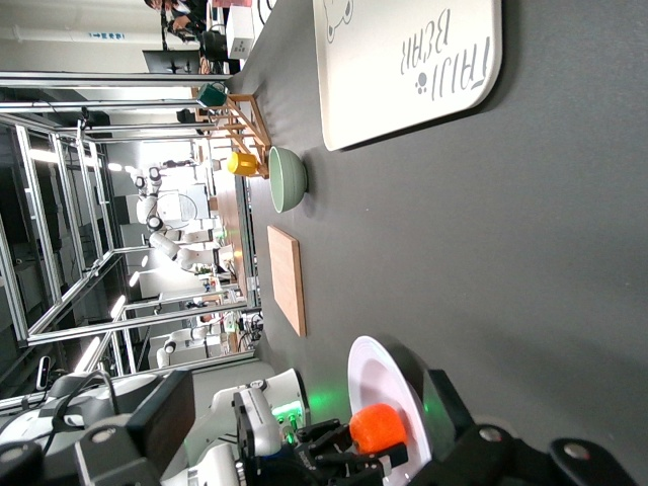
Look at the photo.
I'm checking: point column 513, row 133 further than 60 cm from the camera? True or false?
False
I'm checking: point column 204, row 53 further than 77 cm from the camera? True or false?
True
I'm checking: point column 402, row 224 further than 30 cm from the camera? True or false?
True
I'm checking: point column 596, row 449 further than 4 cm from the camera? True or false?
True
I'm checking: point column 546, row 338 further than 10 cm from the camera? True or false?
True
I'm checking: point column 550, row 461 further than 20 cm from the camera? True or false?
False
